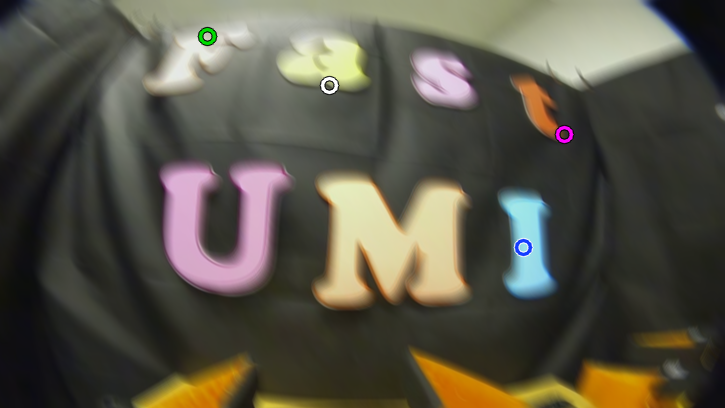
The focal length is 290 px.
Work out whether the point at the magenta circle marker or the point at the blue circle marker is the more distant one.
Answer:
point at the magenta circle marker
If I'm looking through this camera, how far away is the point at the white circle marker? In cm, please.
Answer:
68.4
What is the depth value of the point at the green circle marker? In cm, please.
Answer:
66.8
